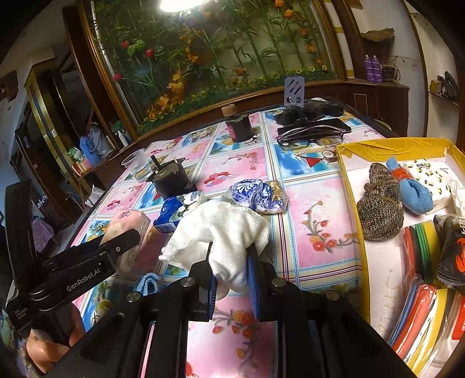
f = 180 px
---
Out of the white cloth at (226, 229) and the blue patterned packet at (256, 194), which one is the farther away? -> The blue patterned packet
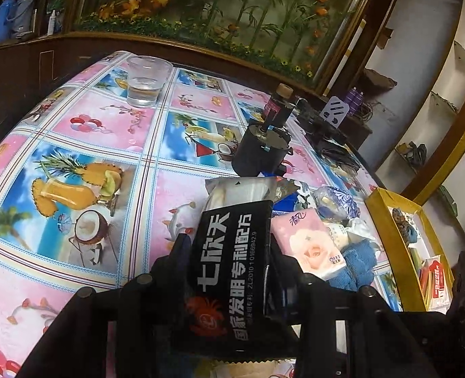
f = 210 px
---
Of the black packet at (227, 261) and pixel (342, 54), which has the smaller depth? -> The black packet at (227, 261)
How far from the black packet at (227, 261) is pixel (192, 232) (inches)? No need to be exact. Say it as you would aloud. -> Four inches
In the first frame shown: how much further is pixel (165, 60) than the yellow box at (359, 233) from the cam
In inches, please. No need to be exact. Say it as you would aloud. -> Thirty-five inches
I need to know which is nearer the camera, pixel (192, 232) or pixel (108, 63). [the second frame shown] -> Pixel (192, 232)
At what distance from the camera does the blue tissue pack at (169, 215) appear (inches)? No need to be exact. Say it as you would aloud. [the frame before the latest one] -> Ten inches
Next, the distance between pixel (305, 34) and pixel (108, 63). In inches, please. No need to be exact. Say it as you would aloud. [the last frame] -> Fifty-four inches
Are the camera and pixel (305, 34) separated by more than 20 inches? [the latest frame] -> Yes
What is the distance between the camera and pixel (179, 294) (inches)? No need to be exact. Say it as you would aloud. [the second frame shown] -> Three inches
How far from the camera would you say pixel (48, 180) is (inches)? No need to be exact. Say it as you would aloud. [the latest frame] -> Six inches
